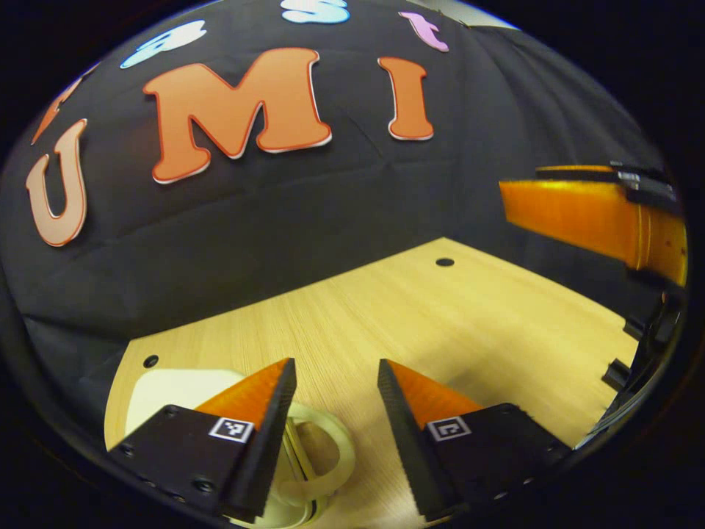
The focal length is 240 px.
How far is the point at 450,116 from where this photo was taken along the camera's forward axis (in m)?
0.53

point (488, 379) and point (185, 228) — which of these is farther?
point (185, 228)

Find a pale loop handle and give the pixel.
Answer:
(328, 448)

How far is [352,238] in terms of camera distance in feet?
2.00

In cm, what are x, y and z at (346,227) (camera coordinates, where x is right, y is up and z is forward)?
(-1.3, 10.7, 58.6)

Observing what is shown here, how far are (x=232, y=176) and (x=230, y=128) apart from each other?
0.12 metres

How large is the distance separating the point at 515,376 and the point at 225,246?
0.63 metres

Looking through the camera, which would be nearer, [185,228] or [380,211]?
[185,228]

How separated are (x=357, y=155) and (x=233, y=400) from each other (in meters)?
0.55

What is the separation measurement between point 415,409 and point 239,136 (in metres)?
0.50

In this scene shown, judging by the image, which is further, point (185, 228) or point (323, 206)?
point (323, 206)

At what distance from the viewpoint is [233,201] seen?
16.31 inches

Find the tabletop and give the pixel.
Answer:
(453, 330)

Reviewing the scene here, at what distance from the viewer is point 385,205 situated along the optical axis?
60.6cm

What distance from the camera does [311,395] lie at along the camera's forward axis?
1.080 ft

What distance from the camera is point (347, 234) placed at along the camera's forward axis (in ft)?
1.96

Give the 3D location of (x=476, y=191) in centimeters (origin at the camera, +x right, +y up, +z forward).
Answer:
(41.6, 27.3, 65.7)

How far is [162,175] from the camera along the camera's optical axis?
0.30 m

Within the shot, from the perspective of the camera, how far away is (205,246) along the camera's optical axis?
429 millimetres
